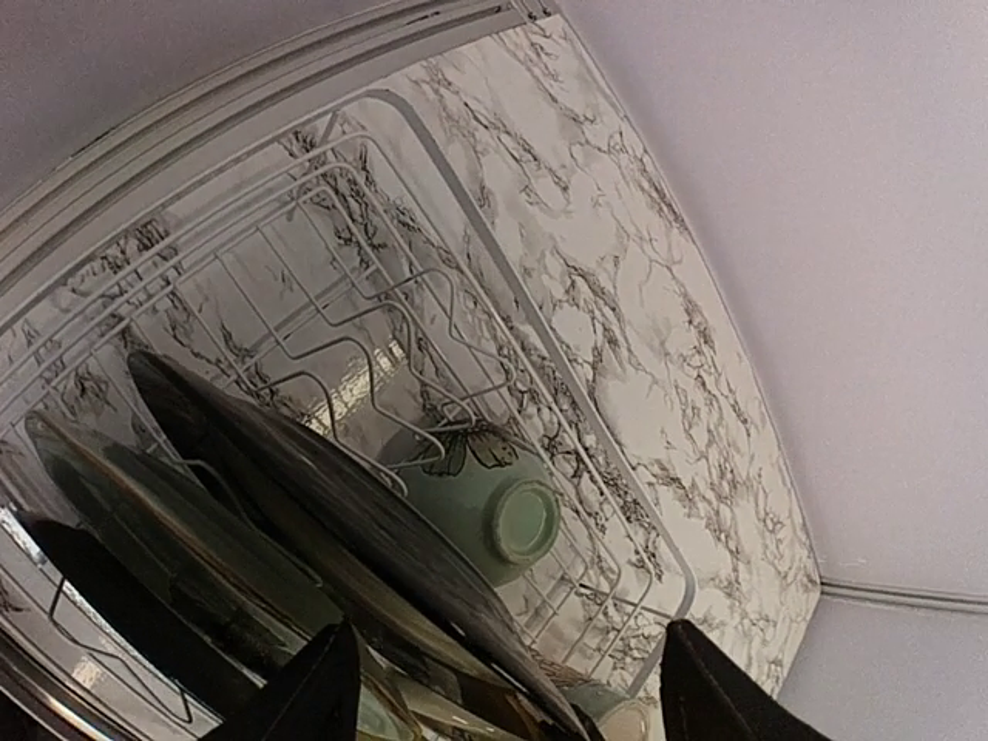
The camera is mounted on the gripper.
Should someone behind the camera, looking the same way, grab the dark plate at pixel x=139, y=616 with their right or left hand to avoid reaching across their body?
Left

After exchanging the two side halves of this picture, would the left half contain the part of the rack at pixel x=341, y=286?
No

